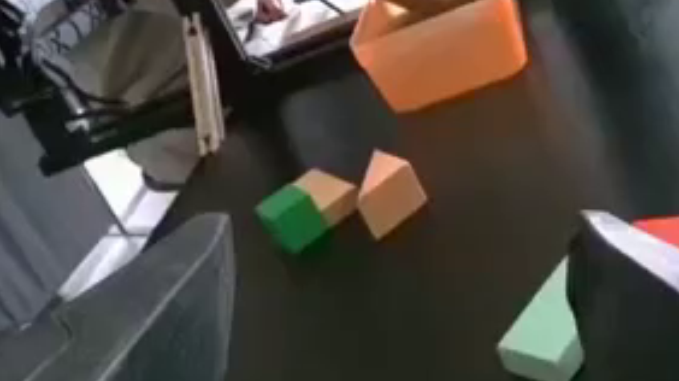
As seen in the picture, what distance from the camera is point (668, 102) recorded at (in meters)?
0.47

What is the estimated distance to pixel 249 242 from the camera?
1.820ft

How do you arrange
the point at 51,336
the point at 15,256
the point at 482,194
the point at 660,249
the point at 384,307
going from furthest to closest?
the point at 15,256 → the point at 482,194 → the point at 384,307 → the point at 660,249 → the point at 51,336

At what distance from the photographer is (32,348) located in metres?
0.07

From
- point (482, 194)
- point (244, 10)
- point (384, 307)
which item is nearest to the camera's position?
point (384, 307)

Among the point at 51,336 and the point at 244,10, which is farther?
the point at 244,10

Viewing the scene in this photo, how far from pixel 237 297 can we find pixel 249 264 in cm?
3.5

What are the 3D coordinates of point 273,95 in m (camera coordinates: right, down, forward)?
(-0.069, -0.100, 0.811)

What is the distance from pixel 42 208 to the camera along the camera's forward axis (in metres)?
2.68

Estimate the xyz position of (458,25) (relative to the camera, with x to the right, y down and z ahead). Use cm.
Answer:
(8.7, -12.0, 56.4)

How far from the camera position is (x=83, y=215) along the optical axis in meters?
2.85

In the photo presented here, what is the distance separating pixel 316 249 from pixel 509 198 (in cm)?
12.7

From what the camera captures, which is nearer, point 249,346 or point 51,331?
point 51,331

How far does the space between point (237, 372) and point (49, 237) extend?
2453mm

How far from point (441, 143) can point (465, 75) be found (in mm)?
71

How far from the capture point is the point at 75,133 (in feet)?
3.00

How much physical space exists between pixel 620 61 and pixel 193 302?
0.51 m

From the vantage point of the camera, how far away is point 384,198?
0.48m

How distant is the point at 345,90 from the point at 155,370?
0.66 metres

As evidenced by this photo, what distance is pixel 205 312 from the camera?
93 millimetres

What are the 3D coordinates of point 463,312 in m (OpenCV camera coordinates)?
(0.061, 0.058, 0.392)

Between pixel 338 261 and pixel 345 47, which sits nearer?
pixel 338 261

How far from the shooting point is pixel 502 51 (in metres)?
0.57
